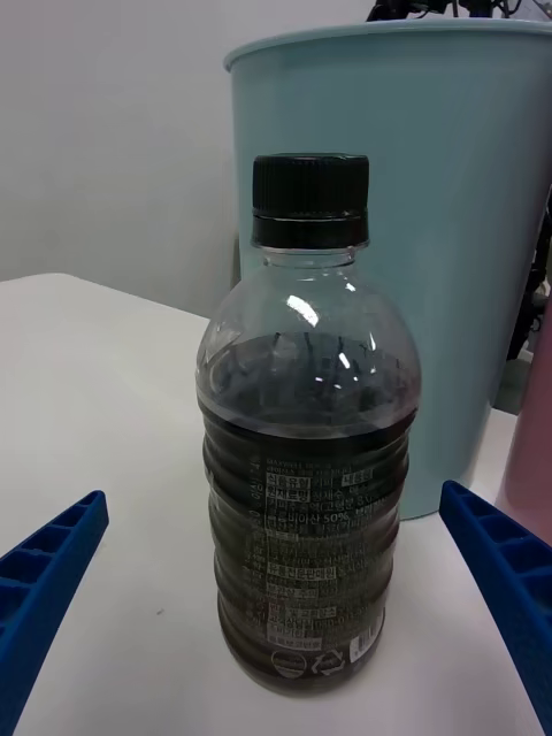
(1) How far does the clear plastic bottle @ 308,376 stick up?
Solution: 7.1 inches.
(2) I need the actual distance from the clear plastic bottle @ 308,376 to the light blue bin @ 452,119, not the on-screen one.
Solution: 4.4 inches.
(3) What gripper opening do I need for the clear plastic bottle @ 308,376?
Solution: 2.3 inches.
